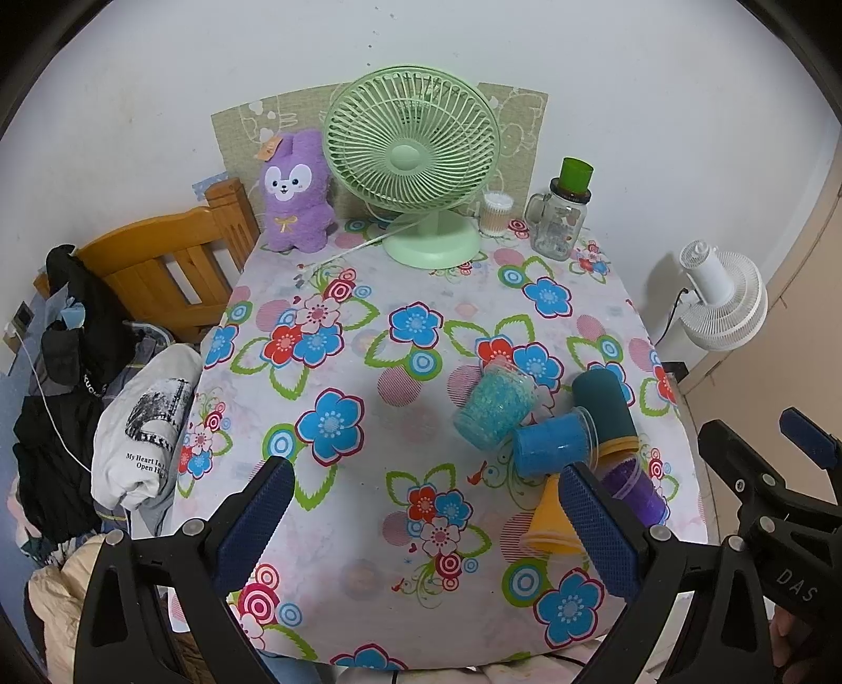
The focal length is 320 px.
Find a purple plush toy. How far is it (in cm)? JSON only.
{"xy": [296, 174], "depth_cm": 44.2}
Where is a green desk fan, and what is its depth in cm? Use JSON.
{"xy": [410, 136], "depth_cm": 29.2}
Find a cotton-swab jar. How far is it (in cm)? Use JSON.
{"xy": [495, 210], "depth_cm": 52.4}
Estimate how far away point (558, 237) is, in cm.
49.6
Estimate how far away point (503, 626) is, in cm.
24.9
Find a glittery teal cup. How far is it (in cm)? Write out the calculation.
Location: (501, 400)
Opposite edges: (472, 444), (519, 370)
Size in the image = √((519 - 472)² + (444 - 370)²) = 88 px
Physical size ≈ 9.3 cm
Distance = focal length · physical size / size in the image = 320 · 9.3 / 88 = 33.8 cm
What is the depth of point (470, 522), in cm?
31.4
